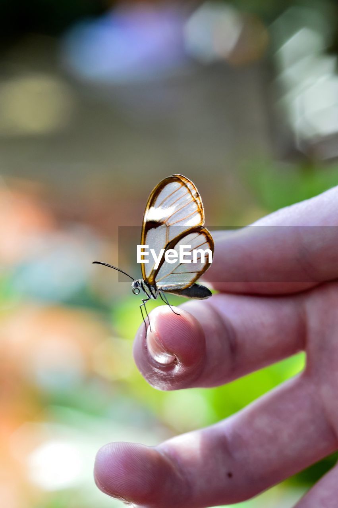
More than 5cm wide: is that true of the butterfly at x=169, y=234? Reply YES or NO.
NO
